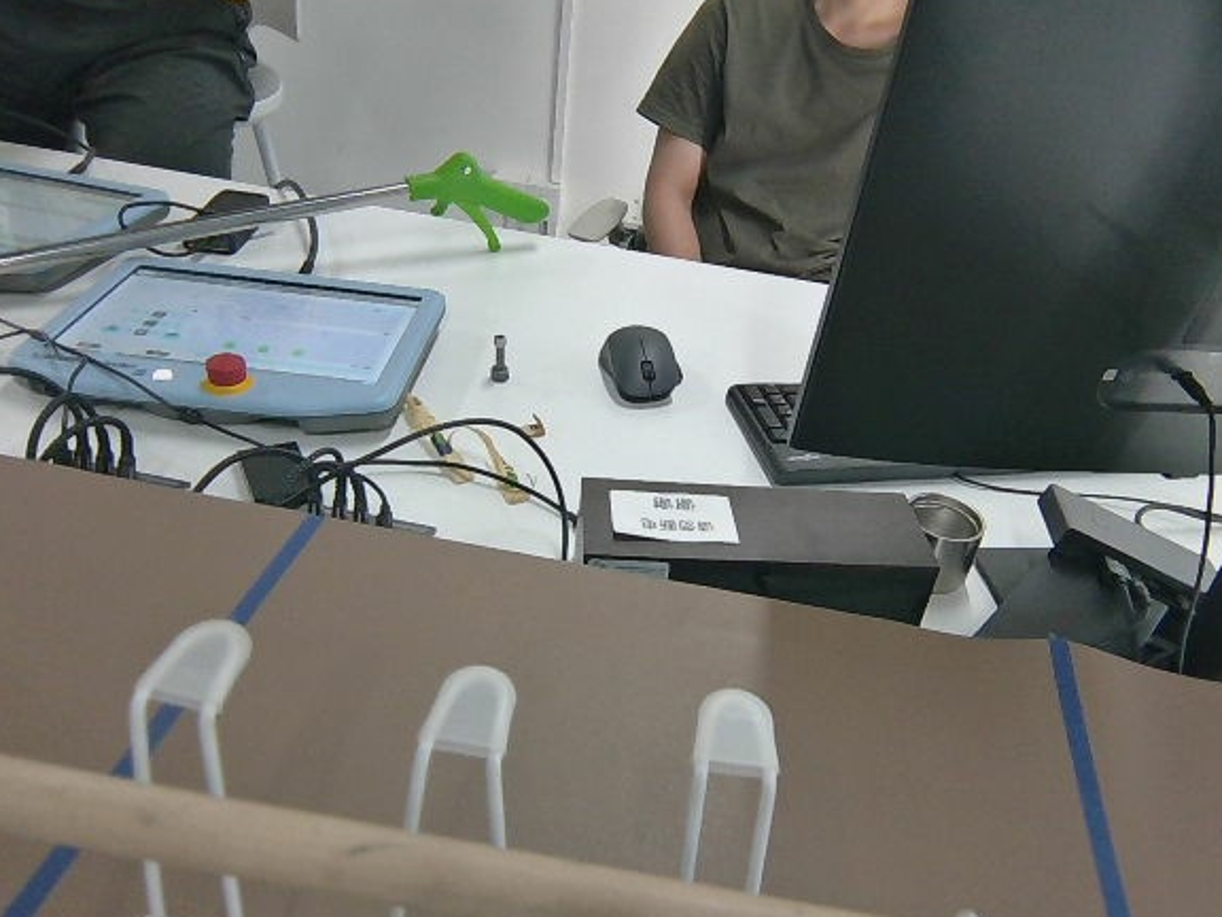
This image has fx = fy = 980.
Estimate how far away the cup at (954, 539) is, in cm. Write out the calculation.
Actual size ~ 6.4 cm
Endpoints: (942, 494), (965, 580)
Apparent size = sqrt((965 - 942)**2 + (580 - 494)**2) = 89 px
Distance = focal length * actual size / apparent size = 980 * 6.4 / 89 = 70.5 cm
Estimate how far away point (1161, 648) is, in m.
0.65
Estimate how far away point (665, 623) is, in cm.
49.6
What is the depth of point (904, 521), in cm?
66.0
